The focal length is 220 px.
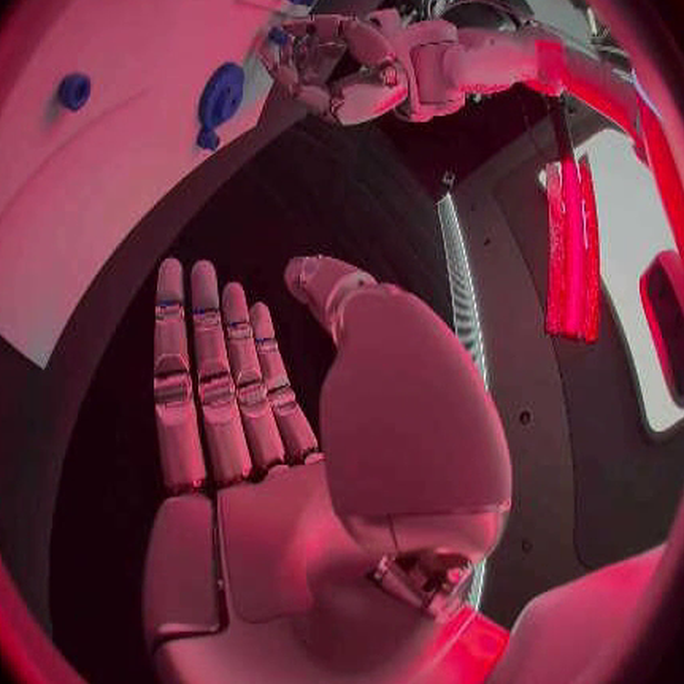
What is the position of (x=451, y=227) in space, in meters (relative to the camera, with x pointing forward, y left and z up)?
(2.473, -1.466, 1.197)

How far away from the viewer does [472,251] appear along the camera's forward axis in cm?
208.9

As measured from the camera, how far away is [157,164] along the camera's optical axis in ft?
0.399

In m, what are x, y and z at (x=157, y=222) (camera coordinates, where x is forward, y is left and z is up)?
(0.189, 0.231, 0.121)

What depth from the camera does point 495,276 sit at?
5.695 ft

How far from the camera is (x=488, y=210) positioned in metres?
1.994

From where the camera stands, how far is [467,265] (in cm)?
210.1

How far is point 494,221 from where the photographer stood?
1.882 m

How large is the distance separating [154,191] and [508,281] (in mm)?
2280

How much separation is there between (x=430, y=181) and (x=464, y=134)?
0.753m

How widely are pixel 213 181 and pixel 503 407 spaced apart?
1.910 meters

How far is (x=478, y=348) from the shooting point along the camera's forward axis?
171.3 centimetres

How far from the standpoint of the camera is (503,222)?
1.764 m

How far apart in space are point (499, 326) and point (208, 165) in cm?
207.8

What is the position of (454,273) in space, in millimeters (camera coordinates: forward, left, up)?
(2253, -1320, 627)

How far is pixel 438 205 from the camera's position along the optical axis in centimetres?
280.9

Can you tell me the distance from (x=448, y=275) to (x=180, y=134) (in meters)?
2.645
